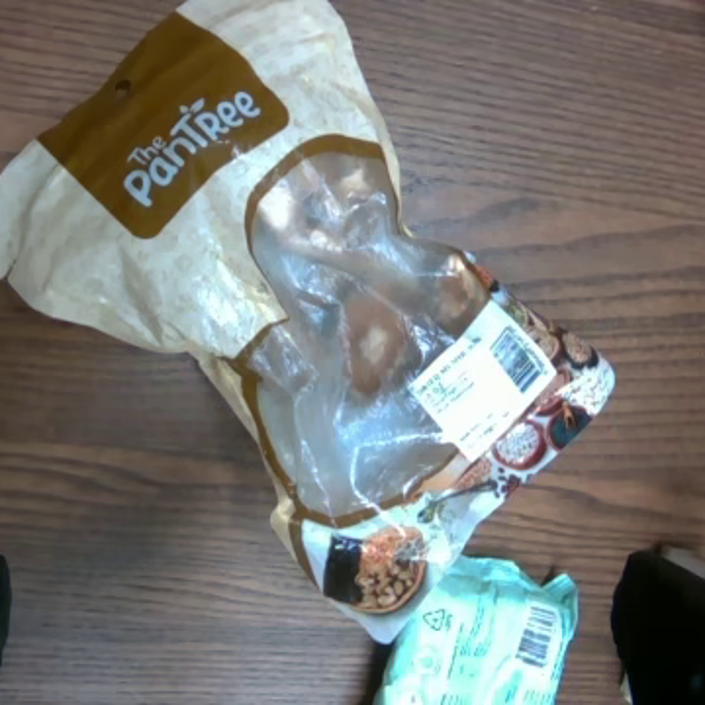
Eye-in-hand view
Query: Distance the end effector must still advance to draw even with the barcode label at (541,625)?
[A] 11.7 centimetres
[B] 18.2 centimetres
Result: [A]
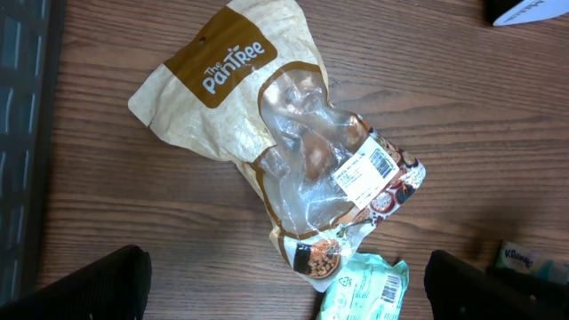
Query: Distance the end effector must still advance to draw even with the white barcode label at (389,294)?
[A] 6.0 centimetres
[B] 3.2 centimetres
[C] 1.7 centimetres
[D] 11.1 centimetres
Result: [D]
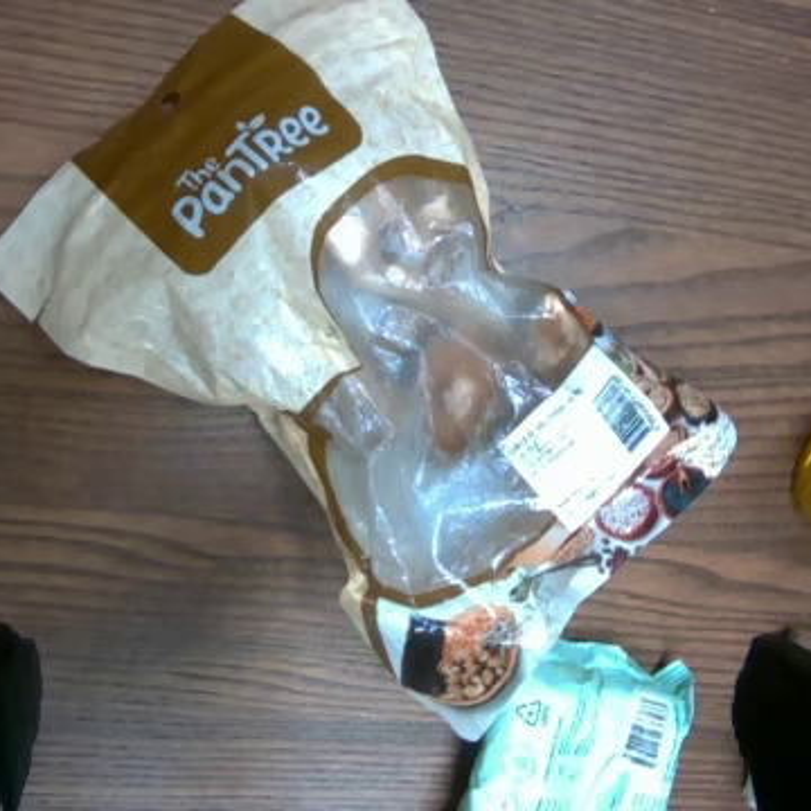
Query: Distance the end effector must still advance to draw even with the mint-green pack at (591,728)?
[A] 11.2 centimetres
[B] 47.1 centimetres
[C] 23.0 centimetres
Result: [A]
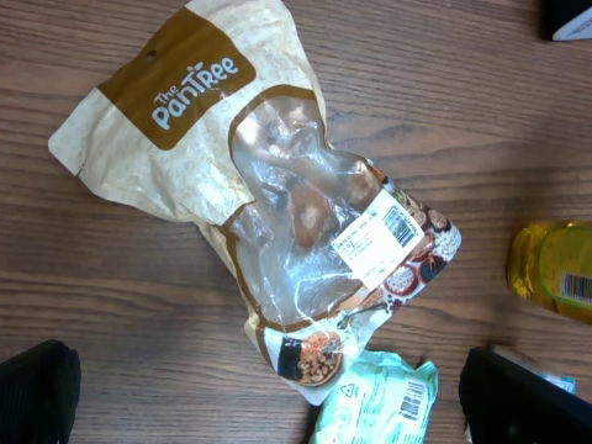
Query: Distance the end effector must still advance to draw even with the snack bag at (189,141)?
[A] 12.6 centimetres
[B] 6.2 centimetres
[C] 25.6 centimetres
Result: [A]
